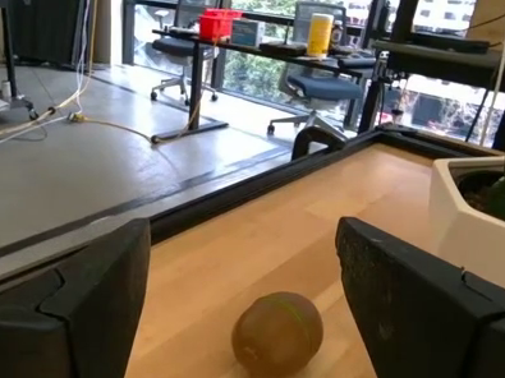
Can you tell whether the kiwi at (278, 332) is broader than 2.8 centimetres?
yep
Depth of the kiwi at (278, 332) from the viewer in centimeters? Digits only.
26.2
